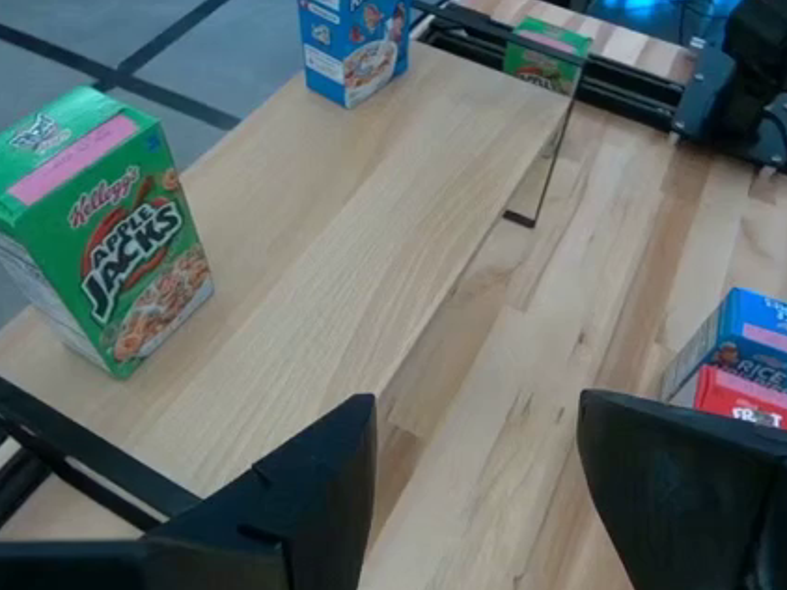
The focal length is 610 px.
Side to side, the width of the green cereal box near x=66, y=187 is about 81 mm.
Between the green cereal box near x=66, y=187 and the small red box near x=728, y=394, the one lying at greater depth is the small red box.
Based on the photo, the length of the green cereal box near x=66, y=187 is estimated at 122 mm.
